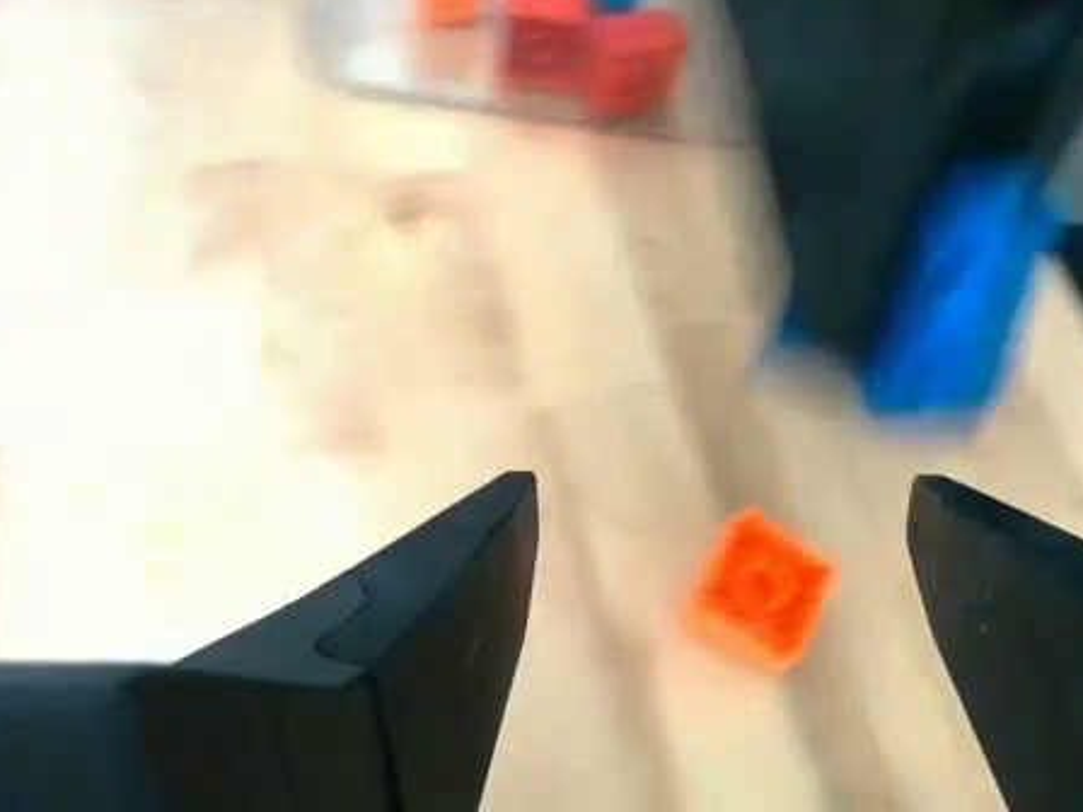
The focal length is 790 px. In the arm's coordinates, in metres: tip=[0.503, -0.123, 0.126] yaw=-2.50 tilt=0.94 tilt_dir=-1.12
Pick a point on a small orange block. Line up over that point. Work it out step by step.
Small orange block: at (767, 583)
Spot straight below the gripper: (584, 694)
Gap right in the picture ~ 0.046 m
Gap up in the picture ~ 0.027 m
Picture right, in the arm's axes = (cos(yaw), sin(yaw)) = (cos(-2.50), sin(-2.50)) = (-0.801, -0.598)
Picture up, in the arm's axes = (-sin(yaw), cos(yaw)) = (0.598, -0.801)
Move = gap right * picture right + gap up * picture up = 0.046 * (-0.801, -0.598) + 0.027 * (0.598, -0.801) = (-0.021, -0.049) m
Target = tip + move = (0.503, -0.123) + (-0.021, -0.049) = (0.482, -0.172) m
Distance to move = sqrt((-0.021)**2 + (-0.049)**2) = 0.053 m
Lined up before the move (within 0.02 m)? 0.053 >= 0.02, so no
